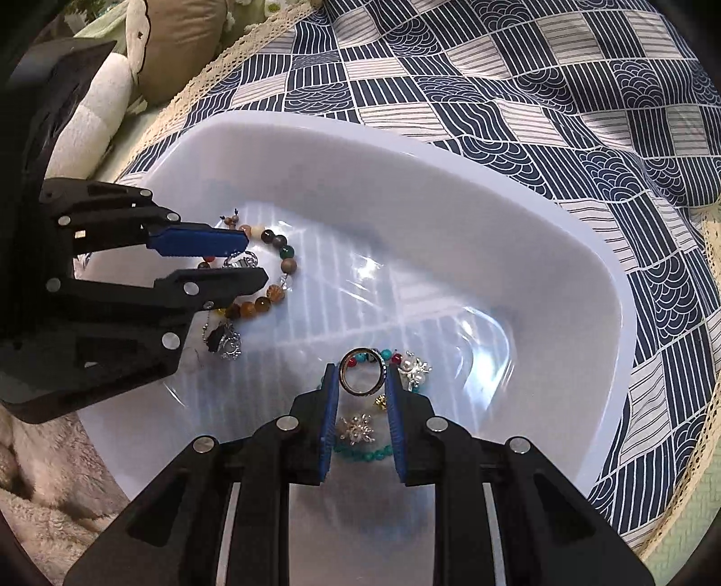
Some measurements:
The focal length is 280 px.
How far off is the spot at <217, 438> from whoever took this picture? 14.4 cm or so.
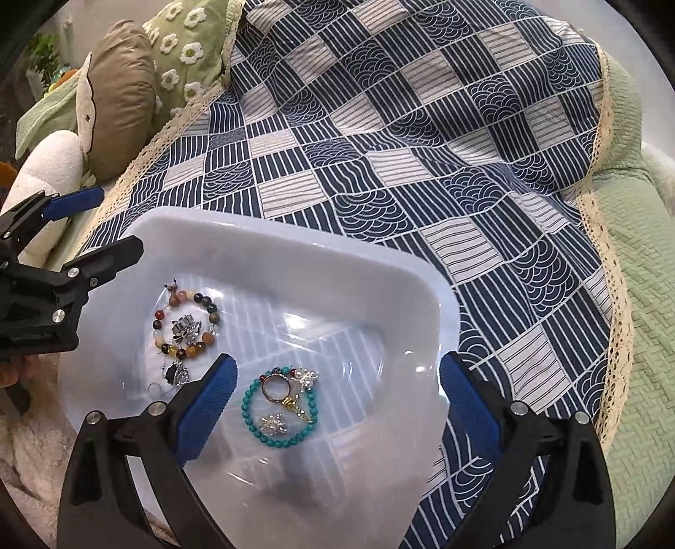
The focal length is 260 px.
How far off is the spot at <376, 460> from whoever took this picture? 15.3 cm or so.
